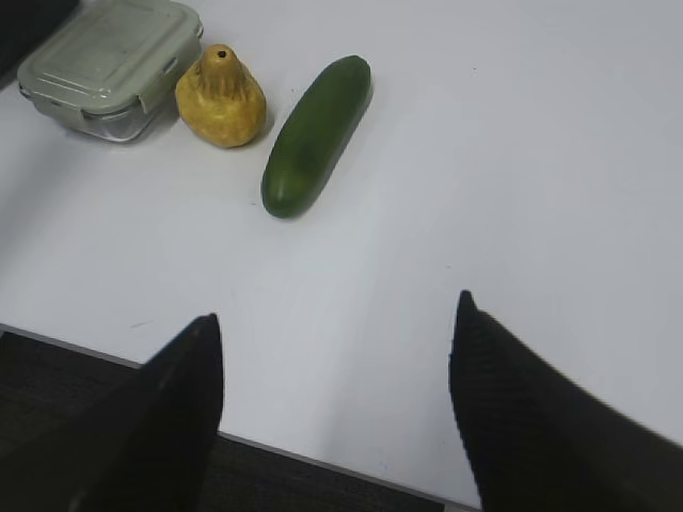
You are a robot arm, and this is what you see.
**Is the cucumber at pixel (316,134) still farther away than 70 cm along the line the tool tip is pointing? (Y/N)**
N

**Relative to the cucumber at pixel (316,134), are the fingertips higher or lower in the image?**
The fingertips are lower in the image.

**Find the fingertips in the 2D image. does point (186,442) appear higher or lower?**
Point (186,442) is lower in the 2D image.

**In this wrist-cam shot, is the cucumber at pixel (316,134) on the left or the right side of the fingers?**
My answer: left.

